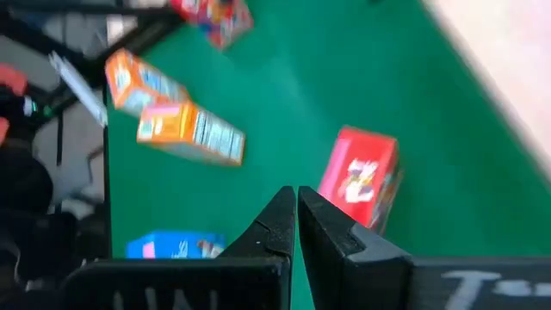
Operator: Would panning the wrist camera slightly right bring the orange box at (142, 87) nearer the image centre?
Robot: No.
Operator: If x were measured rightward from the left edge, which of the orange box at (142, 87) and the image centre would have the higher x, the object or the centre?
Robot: The centre.
